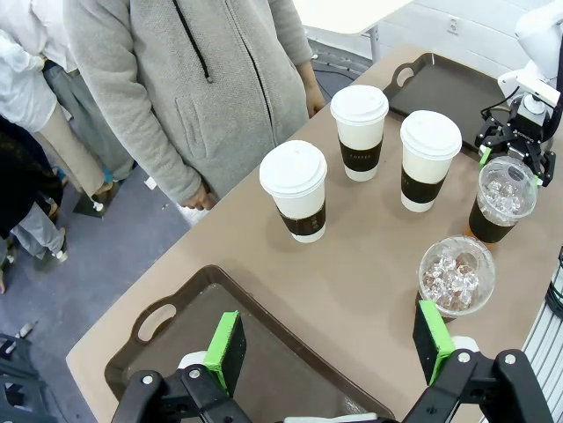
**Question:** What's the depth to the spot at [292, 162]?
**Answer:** 0.409 metres

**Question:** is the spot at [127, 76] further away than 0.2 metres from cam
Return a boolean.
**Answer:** true

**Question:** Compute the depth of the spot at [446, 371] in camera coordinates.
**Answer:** 0.087 metres

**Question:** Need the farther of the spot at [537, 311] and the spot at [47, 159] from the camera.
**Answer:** the spot at [47, 159]

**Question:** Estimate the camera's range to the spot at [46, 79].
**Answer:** 1.293 metres

